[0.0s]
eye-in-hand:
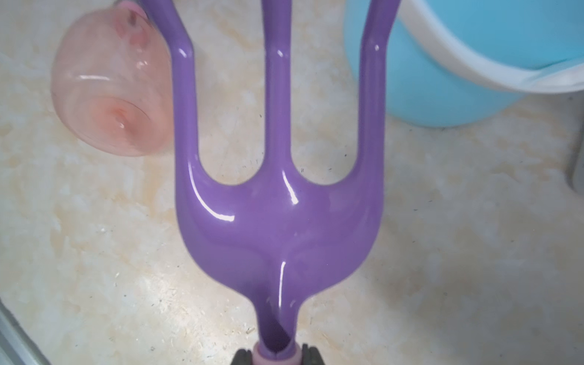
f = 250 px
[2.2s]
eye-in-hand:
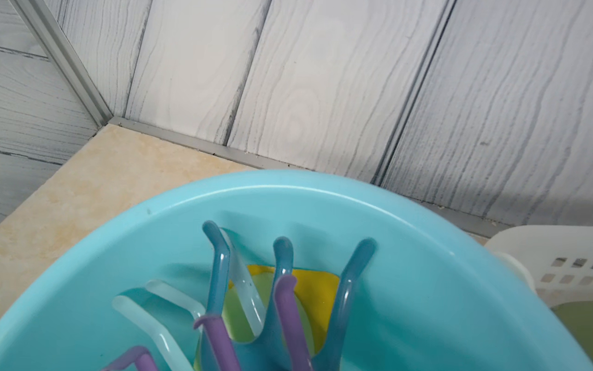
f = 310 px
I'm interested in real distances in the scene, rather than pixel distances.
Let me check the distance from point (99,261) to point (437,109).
About 0.298 metres
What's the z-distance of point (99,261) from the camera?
About 0.130 metres
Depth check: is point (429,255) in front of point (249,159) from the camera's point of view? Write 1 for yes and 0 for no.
1
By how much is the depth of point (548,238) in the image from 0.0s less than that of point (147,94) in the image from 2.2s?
0.251 metres
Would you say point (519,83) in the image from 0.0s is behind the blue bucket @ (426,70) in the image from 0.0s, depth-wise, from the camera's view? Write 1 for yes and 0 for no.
0
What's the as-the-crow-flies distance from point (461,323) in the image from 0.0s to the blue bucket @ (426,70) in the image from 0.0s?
About 0.187 metres
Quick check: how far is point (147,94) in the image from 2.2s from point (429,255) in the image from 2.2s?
About 0.476 metres
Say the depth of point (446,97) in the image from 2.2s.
About 0.303 metres
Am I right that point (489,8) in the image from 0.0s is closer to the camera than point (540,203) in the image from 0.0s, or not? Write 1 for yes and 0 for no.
1
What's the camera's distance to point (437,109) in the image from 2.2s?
About 0.312 metres
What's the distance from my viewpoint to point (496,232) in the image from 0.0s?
About 0.223 metres
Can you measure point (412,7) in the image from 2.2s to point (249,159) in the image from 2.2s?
About 0.232 metres
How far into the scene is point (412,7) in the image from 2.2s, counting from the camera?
About 0.274 metres
